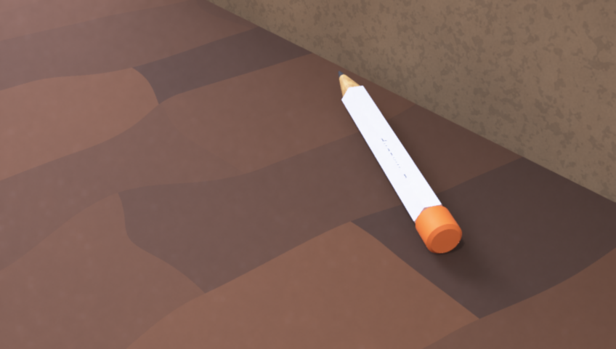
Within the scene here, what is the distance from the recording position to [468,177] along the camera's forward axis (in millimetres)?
232

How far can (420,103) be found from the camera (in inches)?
10.54

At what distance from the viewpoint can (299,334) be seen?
17.9cm

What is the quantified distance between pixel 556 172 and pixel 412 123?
0.174 feet

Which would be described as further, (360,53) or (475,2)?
(360,53)

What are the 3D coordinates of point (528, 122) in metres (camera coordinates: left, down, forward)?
(-0.072, -0.017, 0.233)

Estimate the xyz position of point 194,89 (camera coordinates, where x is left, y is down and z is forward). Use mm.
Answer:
(45, -33, 281)

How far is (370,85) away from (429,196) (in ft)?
0.280

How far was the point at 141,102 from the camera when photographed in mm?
273

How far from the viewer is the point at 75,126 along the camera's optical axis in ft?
0.852

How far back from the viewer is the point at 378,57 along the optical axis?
27.5 cm

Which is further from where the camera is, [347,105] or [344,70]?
[344,70]

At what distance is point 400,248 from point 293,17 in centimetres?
13.8

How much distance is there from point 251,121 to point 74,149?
0.063m

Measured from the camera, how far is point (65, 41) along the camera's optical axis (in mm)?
316

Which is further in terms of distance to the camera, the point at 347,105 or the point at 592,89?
the point at 347,105

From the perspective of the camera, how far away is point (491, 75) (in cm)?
23.7
